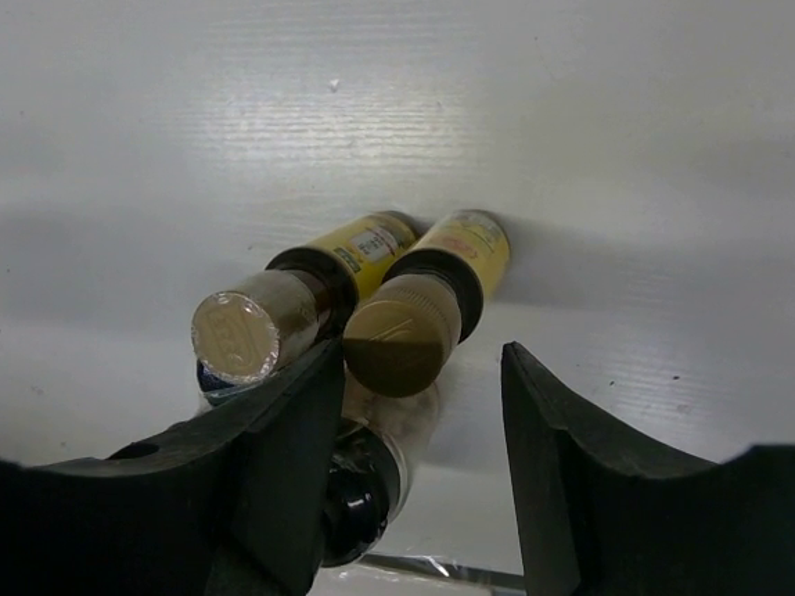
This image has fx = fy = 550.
The tan cap at <403, 333> sideways from the fingers: how far? (in cm)
left by 0.5cm
How far is the slim bottle at <384, 434> beyond where the jaws currently end, along the gripper axis? (in cm)
1.6cm
Right or left: which way to slide the gripper toward the slim bottle at <384, 434>?
left
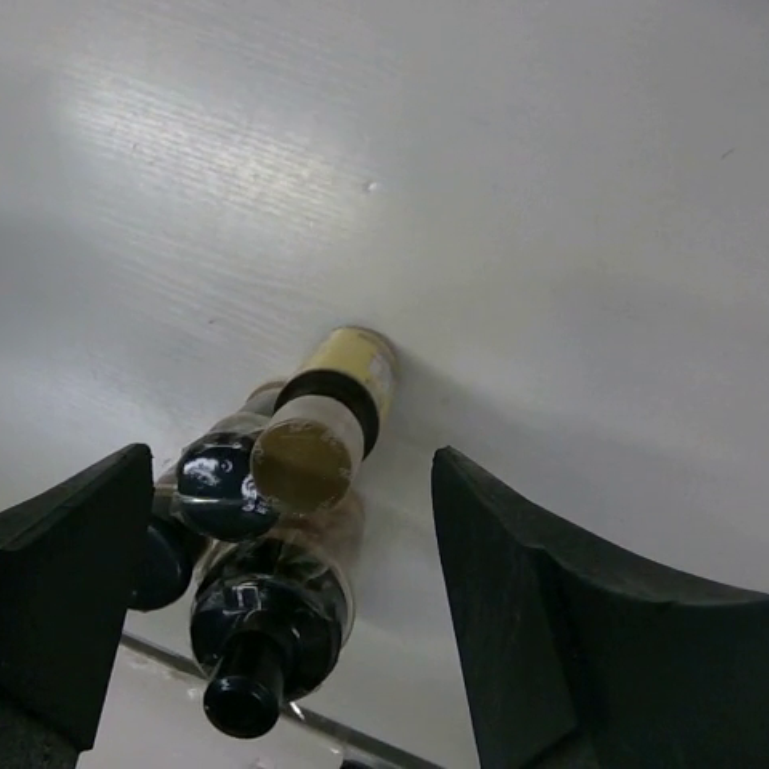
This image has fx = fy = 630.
The slim bottle at <220, 503> sideways from the fingers: how far? (in cm)
left by 2.7cm
How far is the slim bottle at <220, 503> beyond where the jaws currently end, along the gripper axis? (in cm)
2.8cm
